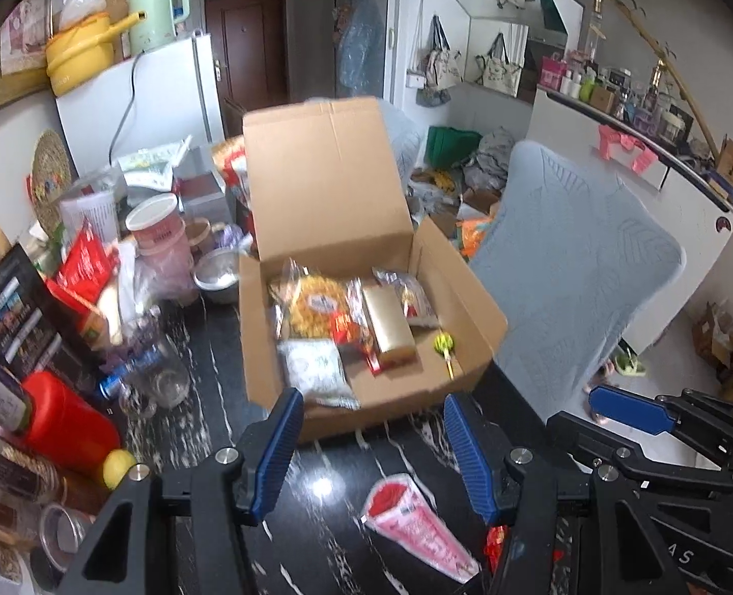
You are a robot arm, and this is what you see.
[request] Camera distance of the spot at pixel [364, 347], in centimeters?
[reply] 38.8 cm
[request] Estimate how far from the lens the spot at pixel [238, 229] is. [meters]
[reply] 0.531 m
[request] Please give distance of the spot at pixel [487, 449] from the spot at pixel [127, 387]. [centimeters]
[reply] 37.0 cm
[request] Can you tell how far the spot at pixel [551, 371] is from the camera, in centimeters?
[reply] 57.9 cm
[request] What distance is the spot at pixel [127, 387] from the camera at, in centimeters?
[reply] 27.0 cm
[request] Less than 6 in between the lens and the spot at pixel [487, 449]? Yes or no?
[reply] yes
